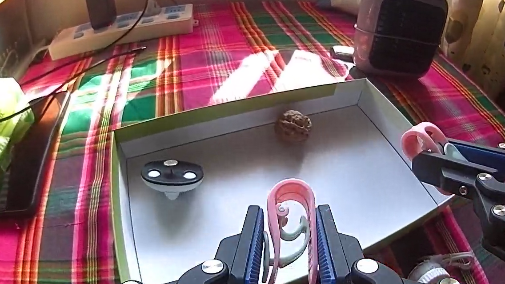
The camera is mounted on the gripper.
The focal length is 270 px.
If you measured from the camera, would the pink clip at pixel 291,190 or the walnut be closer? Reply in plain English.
The nearer to the camera, of the pink clip at pixel 291,190 and the walnut, is the pink clip.
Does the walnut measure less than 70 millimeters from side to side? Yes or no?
yes
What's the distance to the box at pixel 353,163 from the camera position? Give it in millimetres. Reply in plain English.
The box at pixel 353,163 appears at a camera distance of 233 millimeters.
